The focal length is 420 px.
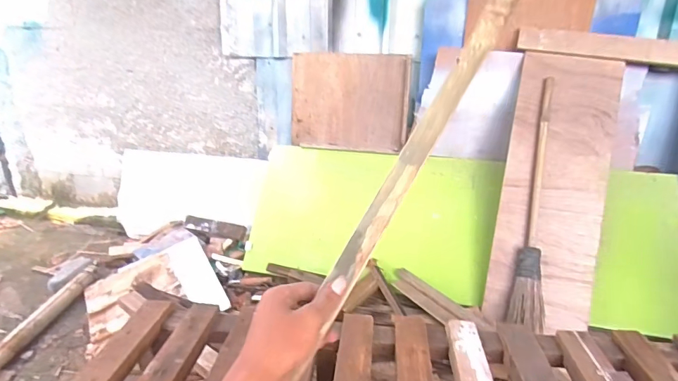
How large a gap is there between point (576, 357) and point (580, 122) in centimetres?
93.1

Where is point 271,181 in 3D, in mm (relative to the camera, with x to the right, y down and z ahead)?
(-285, -37, 1765)

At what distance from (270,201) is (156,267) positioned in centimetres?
53.5

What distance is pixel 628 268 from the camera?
56.06 inches

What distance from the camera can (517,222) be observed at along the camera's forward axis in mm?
1399

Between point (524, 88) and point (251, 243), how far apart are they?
1206 mm

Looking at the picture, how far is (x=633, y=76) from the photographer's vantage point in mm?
1457

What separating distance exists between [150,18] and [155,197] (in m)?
0.887

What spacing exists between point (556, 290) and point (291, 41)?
4.629 feet

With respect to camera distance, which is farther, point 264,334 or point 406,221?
point 406,221

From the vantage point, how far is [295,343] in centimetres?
34.8

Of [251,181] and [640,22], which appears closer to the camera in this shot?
[640,22]

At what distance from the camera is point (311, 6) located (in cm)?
174.9

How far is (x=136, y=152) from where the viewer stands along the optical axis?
2200mm

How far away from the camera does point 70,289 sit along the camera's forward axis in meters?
1.585

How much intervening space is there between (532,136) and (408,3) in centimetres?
70.3

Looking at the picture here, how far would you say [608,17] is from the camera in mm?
1429

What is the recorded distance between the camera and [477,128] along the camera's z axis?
1.641m

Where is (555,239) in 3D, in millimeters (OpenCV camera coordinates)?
(724, 163, 1387)

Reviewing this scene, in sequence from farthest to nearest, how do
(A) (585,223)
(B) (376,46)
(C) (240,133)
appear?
(C) (240,133) → (B) (376,46) → (A) (585,223)

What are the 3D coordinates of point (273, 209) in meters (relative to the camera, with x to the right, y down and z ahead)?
(-0.269, 0.077, 1.721)

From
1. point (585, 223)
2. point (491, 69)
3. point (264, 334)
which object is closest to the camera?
point (264, 334)

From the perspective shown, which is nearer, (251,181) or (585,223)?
(585,223)
